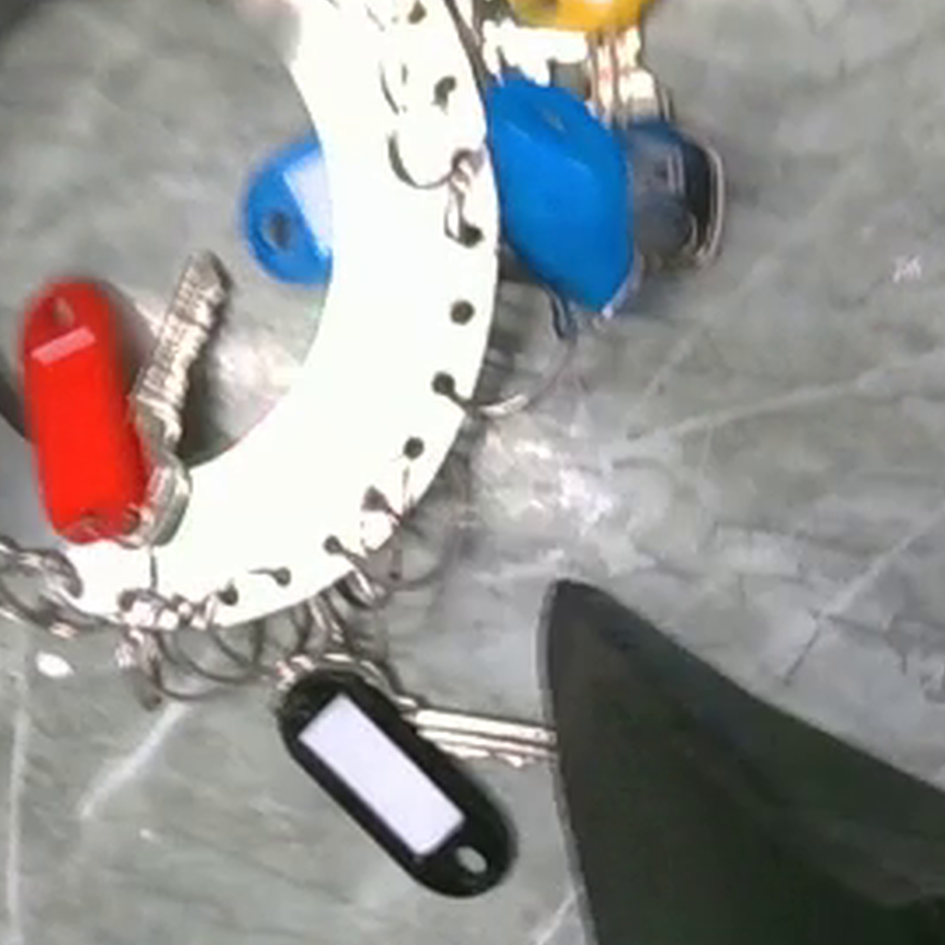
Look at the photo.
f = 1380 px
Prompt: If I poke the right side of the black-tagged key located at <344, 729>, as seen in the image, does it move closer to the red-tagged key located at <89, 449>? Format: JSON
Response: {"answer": "yes"}

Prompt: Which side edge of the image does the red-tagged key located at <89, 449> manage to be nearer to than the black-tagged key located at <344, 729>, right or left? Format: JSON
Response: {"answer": "left"}

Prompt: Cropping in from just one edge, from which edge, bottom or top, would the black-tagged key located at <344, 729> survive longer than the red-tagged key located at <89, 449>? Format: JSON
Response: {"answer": "top"}

